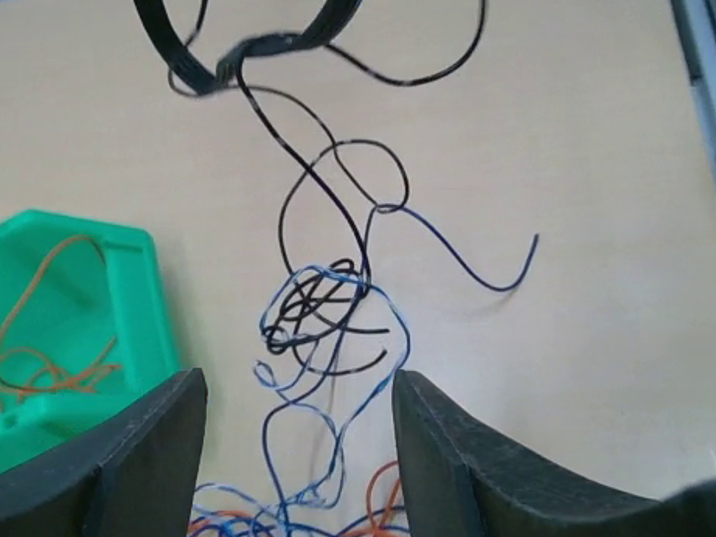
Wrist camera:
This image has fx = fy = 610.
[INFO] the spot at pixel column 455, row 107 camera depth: 37 cm
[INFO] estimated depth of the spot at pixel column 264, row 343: 32 cm
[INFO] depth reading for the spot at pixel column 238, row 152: 40 cm
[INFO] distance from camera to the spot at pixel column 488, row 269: 31 cm
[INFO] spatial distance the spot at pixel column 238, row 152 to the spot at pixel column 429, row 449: 34 cm
